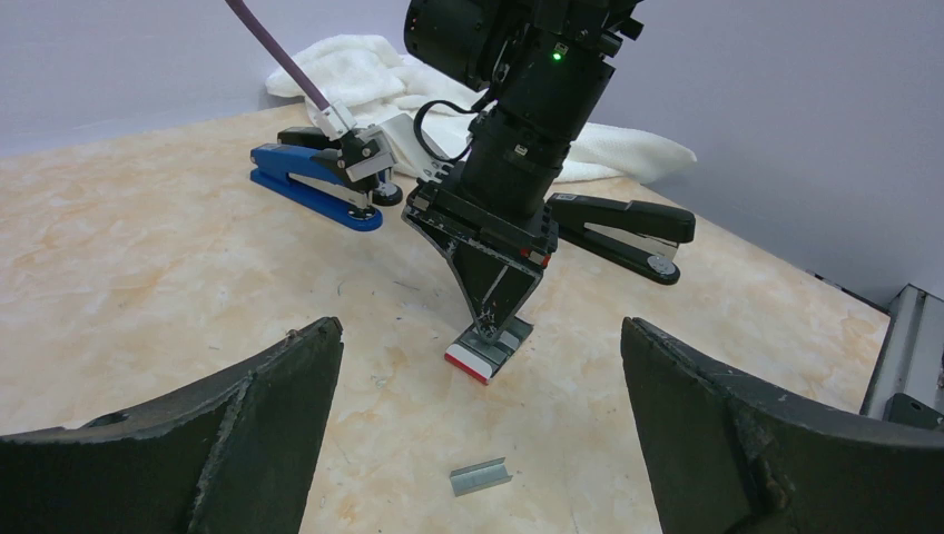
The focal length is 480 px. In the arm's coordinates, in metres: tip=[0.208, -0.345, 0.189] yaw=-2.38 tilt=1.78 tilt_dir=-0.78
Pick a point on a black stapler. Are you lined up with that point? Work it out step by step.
Black stapler: at (633, 233)
Spot straight below the gripper: below the image
Offset right in the image ≈ 0.176 m
Offset up in the image ≈ 0.289 m
Image right, in the arm's axes = (cos(yaw), sin(yaw)) = (cos(-2.38), sin(-2.38)) = (-0.724, -0.690)
Image up, in the arm's axes = (-sin(yaw), cos(yaw)) = (0.690, -0.724)
Move = offset right × image right + offset up × image up = 0.176 × (-0.724, -0.690) + 0.289 × (0.690, -0.724) = (0.072, -0.331) m
Goal = tip + move = (0.208, -0.345) + (0.072, -0.331) = (0.280, -0.676) m
Length of the move = √(0.072² + (-0.331)²) = 0.339 m
Lined up (within 0.02 m)? 0.339 ≥ 0.02, so no
